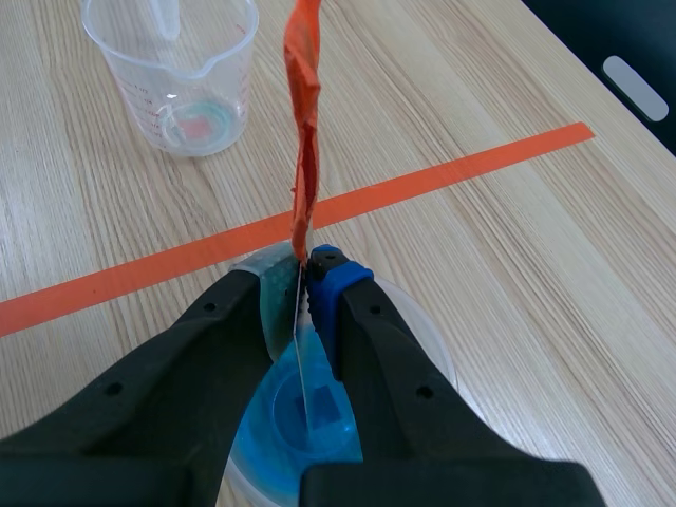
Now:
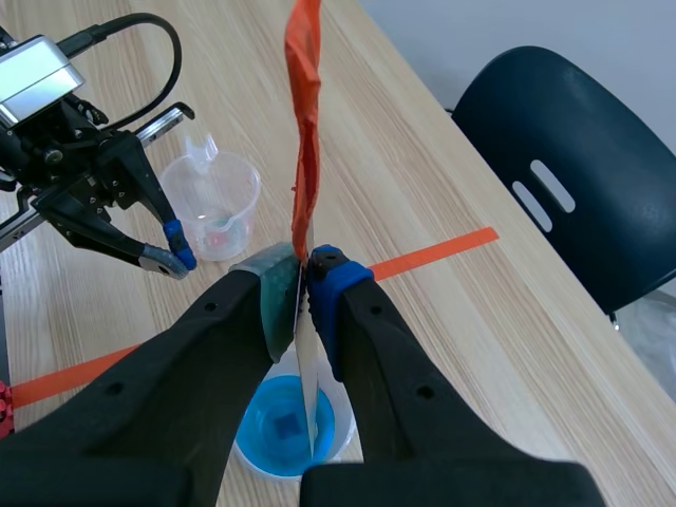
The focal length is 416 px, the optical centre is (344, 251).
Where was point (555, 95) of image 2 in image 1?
out of view
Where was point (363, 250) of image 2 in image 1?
[412, 148]
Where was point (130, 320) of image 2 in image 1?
[55, 245]
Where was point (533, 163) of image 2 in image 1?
[612, 59]
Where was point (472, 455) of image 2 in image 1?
on the gripper
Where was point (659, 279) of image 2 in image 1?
out of view
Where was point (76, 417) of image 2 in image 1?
on the gripper
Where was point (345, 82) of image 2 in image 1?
out of view
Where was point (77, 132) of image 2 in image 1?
out of view
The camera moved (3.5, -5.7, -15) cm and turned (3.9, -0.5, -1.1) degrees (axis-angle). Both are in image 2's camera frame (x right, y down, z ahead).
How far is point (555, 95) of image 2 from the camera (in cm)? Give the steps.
Match in image 1: out of view, so can't triangulate
Estimated depth ~ 63.0 cm
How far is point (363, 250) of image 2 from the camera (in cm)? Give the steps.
Match in image 1: (412, 148)
Lens distortion: small
Corrected for the turn = (412, 148) rotated by (-3.9, 0.5, 1.1) degrees = (416, 179)
Parallax in y = 179 - 250 = -71 px
Pixels from centre = 179 - 251 = -72 px
Depth = (focal length * move down - pixels from centre * move ahead) / parallax = (416 * (-5.7) - (-72) * (-15)) / (-71) = (-2371.2 - 1080) / (-71) = -3451.2 / (-71) = 48.6 cm
